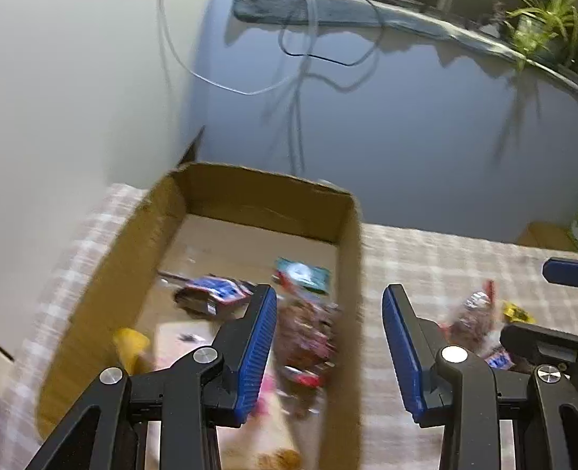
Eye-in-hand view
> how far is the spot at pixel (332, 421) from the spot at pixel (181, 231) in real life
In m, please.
0.210 meters
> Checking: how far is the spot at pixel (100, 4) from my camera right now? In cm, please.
21.9 centimeters
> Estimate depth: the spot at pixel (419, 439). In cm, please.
19.0 centimeters
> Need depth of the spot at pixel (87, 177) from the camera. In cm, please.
30.1 centimeters
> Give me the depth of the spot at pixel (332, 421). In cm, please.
18.2 centimeters
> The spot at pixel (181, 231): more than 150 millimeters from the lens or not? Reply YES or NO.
YES
